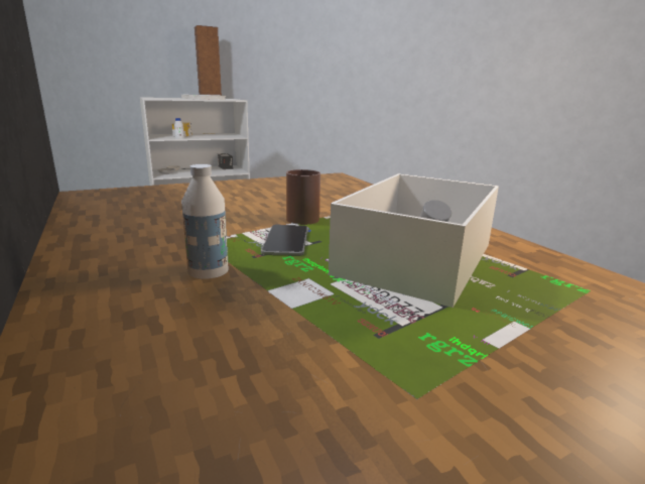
Looking at this photo, what's the depth of the phone near [285, 240]?
A: 31.4 inches
B: 147.2 inches
C: 68.0 inches
D: 14.5 inches
Answer:
A
Estimate the distance between the camera and the bottle near [205, 226].
A: 8.9 inches
B: 17.4 inches
C: 24.4 inches
D: 12.4 inches
Answer:
C
For this photo, is the mug near [302, 197] or the point at [514, 392] closer to the camera?
A: the point at [514, 392]
B: the mug near [302, 197]
Answer:
A
The point at [109, 439] is how far from the camera?
A: 7.1 inches
B: 13.7 inches
Answer:
B
Work out how far the point at [424, 225] is from the camera's viewpoint.
A: 22.3 inches
B: 10.4 inches
C: 4.9 inches
Answer:
A
Estimate depth: the point at [458, 213].
A: 10.2 inches
B: 18.3 inches
C: 32.8 inches
Answer:
C
distance camera the point at [170, 228]
A: 72.3 inches
B: 34.4 inches
C: 16.4 inches
D: 7.8 inches
Answer:
B
What's the range from the camera to the point at [386, 198]?
A: 17.0 inches
B: 4.6 inches
C: 8.8 inches
D: 32.6 inches
Answer:
D
